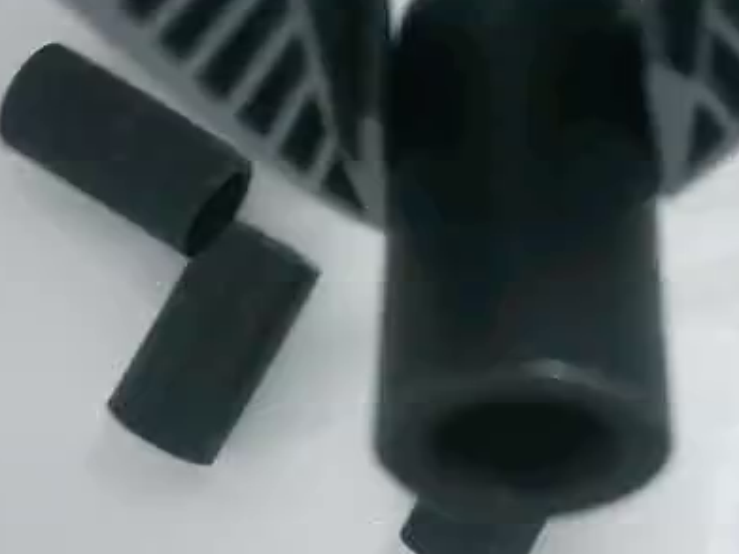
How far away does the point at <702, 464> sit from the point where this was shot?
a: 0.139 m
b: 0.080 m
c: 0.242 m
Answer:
c
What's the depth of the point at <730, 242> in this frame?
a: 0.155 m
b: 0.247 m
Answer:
b
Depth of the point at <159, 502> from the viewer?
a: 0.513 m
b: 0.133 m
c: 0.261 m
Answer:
c
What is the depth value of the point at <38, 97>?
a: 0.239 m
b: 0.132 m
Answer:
a
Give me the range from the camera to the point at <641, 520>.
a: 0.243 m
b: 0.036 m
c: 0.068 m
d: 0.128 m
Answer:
a
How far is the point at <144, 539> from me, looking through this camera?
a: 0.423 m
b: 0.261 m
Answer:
b
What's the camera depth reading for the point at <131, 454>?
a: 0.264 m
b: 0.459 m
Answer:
a
